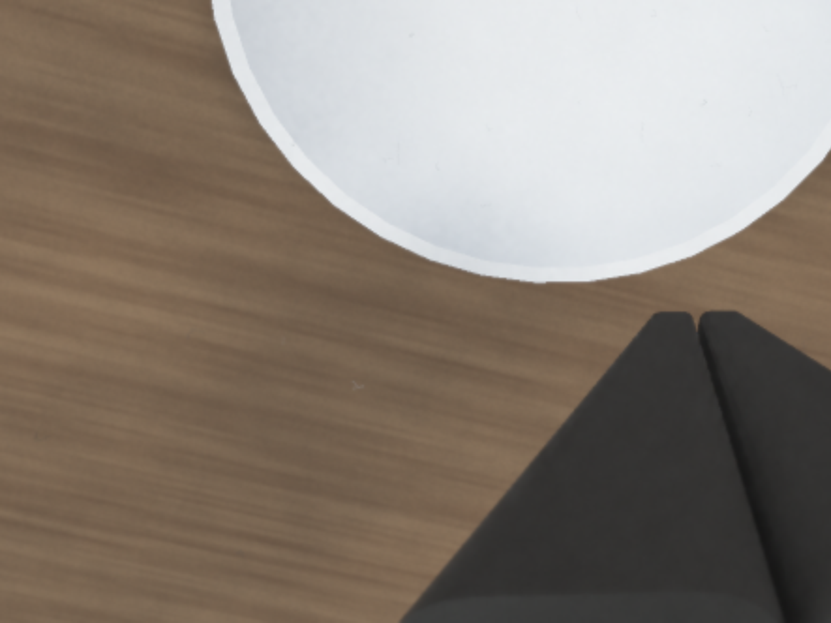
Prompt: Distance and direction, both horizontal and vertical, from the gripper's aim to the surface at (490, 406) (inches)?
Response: 1.1 to the left; 3.4 down

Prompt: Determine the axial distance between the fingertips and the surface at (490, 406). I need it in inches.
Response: 4.3

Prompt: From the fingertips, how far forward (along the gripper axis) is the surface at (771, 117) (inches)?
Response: 3.6

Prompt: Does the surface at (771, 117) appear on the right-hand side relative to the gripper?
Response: Yes.

